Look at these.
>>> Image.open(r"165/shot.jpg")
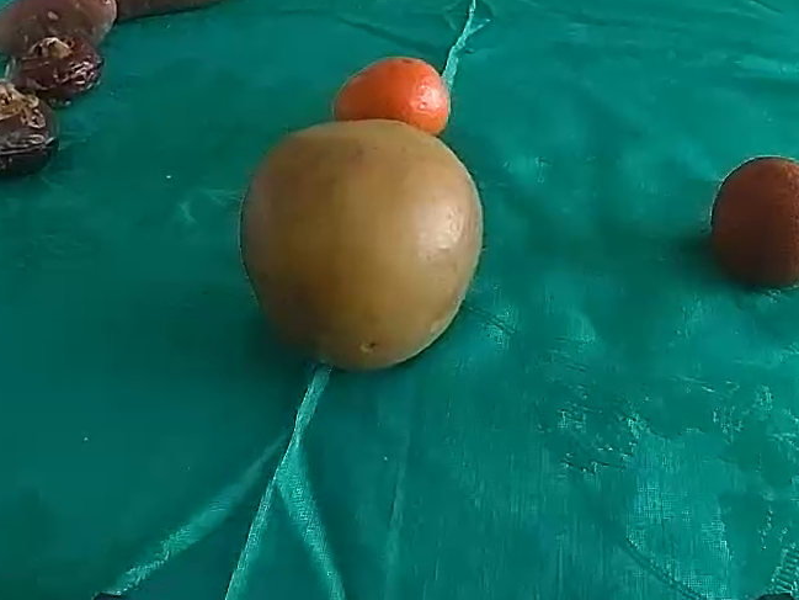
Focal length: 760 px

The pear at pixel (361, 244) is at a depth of 13 centimeters.
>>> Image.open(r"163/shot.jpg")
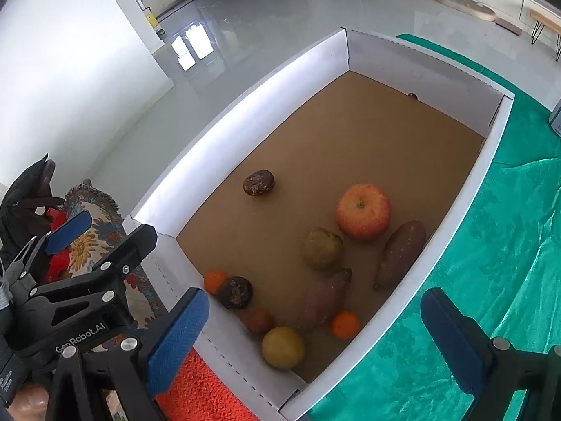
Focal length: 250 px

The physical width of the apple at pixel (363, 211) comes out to 7 centimeters.
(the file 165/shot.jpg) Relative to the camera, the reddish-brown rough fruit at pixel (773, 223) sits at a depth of 16 centimeters.
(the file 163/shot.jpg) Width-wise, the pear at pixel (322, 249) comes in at 5 centimeters.
